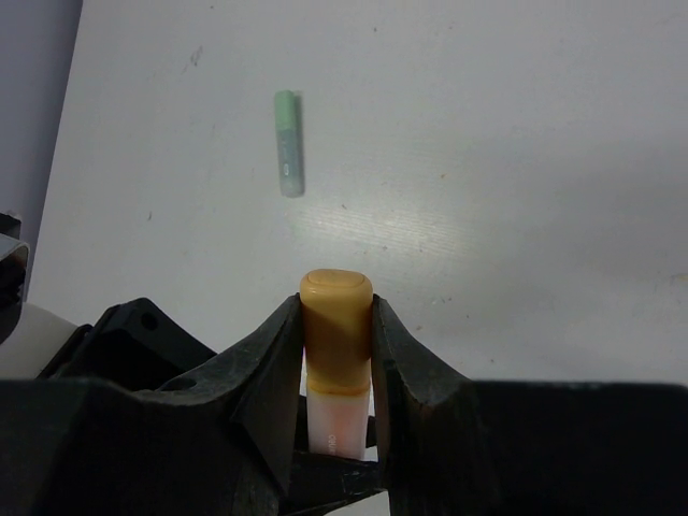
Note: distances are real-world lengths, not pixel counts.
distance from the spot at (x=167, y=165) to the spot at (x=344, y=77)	10 in
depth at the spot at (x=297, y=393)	5 in
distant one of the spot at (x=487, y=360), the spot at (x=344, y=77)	The spot at (x=344, y=77)
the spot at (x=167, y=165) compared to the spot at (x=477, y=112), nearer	The spot at (x=477, y=112)
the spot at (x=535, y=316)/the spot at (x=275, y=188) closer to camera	The spot at (x=535, y=316)
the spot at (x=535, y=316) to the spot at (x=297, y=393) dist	12 in
